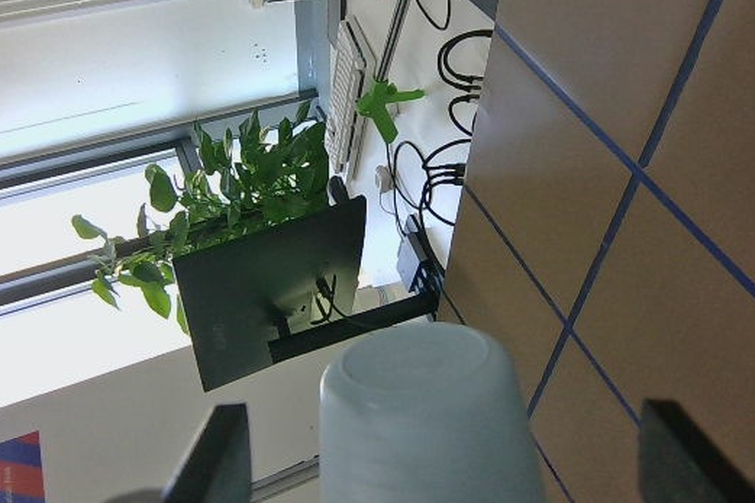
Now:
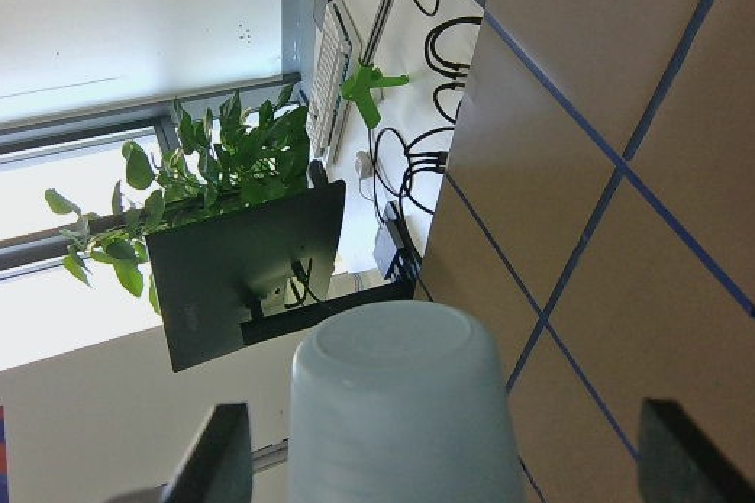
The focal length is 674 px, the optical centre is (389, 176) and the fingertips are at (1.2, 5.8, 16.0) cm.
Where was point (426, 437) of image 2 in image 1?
[449, 454]
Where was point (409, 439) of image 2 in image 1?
[432, 458]
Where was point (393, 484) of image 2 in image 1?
[419, 500]
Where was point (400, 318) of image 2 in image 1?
[422, 341]
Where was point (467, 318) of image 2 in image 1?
[485, 338]
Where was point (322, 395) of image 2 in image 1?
[349, 416]
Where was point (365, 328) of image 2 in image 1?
[388, 352]
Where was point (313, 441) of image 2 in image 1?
[343, 459]
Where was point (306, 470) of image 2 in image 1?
[337, 486]
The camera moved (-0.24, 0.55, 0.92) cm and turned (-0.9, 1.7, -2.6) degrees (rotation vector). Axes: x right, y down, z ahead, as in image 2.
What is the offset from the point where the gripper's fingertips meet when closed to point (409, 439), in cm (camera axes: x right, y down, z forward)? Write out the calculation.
Match in image 1: (432, 458)
Lens distortion: small
Corrected for the turn = (432, 458) rotated by (0.9, -1.7, 2.6) degrees = (399, 447)
Parallax in x = 399 - 409 = -10 px
Pixels from centre = 399 - 389 = 10 px
Depth = (focal length · move right - pixels from centre · move ahead) / parallax = (674 · (-0.24) - 10 · 0.92) / (-10) = (-161.76 - 9.2) / (-10) = -170.96 / (-10) = 17.1 cm
Right of the camera = (x - centre x) · depth / focal length = (409 - 389) · 17.1 / 674 = 0.5 cm
Down from the camera = (y - centre y) · depth / focal length = (439 - 176) · 17.1 / 674 = 6.7 cm
From the fingertips = (right, down, depth) - fingertips = (0.5, 6.7, 17.1) - (1.2, 5.8, 16.0) = (-0.7, 0.9, 1.1) cm
If I closed now, would that point be between the fingertips? maybe
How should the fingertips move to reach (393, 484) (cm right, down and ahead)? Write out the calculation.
Match in image 1: (419, 500)
Lens distortion: small
Corrected for the turn = (419, 500) rotated by (0.9, -1.7, 2.6) degrees = (384, 487)
Parallax in x = 384 - 393 = -9 px, too small to triangulate
Estimated depth ≈ 16.2 cm
Right of the camera = (x - centre x) · depth / focal length = (393 - 389) · 16.2 / 674 = 0.1 cm
Down from the camera = (y - centre y) · depth / focal length = (484 - 176) · 16.2 / 674 = 7.4 cm
From the fingertips = (right, down, depth) - fingertips = (0.1, 7.4, 16.2) - (1.2, 5.8, 16.0) = (-1.1, 1.6, 0.2) cm
If I closed now, would that point be between the fingertips? maybe
